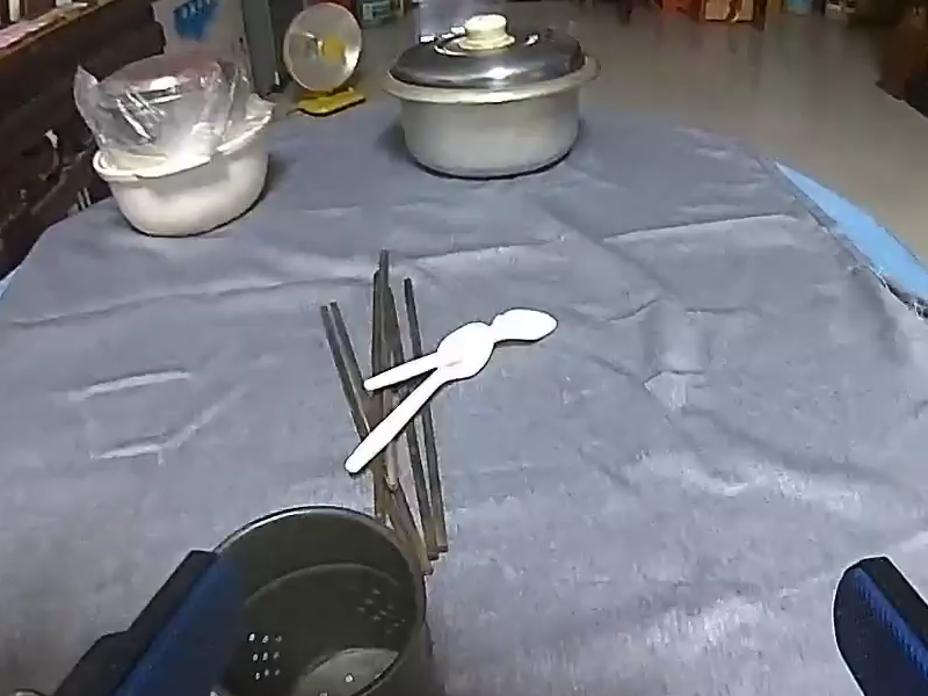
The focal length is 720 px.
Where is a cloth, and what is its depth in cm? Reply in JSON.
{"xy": [666, 481], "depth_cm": 37.5}
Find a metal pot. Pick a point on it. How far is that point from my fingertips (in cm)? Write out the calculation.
Where the fingertips would meet: at (538, 547), depth ~ 12.9 cm
Metal pot: at (485, 94), depth ~ 60.4 cm
Forward = object depth - fingertip depth = 60.4 - 12.9 = 47.5 cm
Right of the fingertips ~ -4.3 cm
Down from the fingertips ~ -26.4 cm
Distance = sqrt(forward**2 + right**2 + down**2) = sqrt(47.5**2 + (-4.3)**2 + (-26.4)**2) = 54.5 cm
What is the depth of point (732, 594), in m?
0.318
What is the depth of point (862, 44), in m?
3.640
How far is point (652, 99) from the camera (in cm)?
265.4
